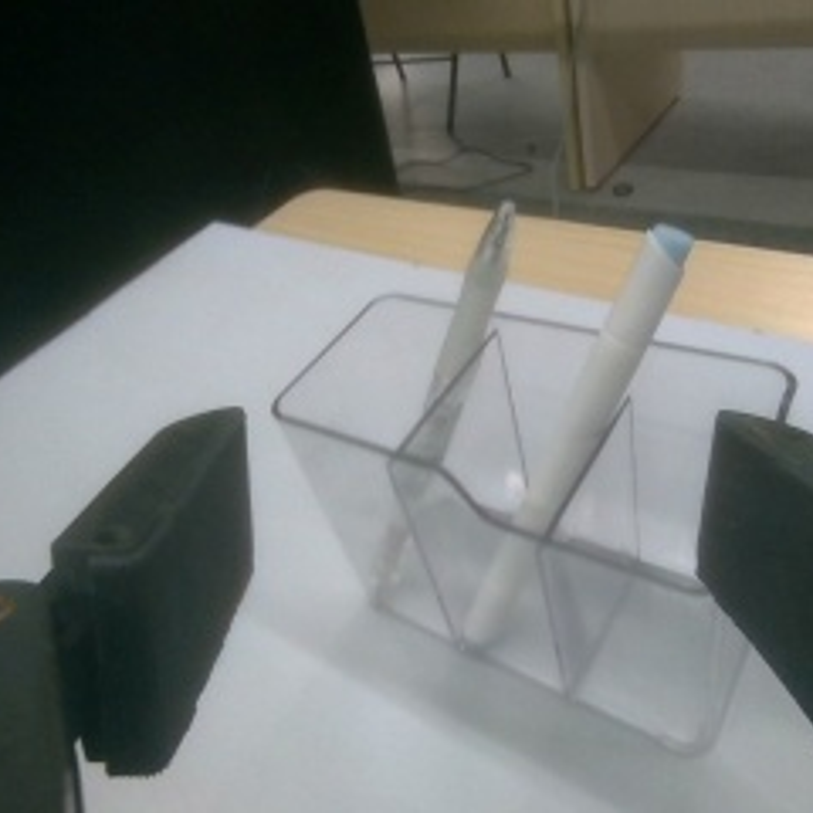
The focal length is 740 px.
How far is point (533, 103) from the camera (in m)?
2.23
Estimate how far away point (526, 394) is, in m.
0.23
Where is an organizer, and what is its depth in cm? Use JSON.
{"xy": [367, 452], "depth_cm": 19.3}
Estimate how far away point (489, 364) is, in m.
0.23
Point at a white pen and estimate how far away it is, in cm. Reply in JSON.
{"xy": [635, 313], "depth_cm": 18.4}
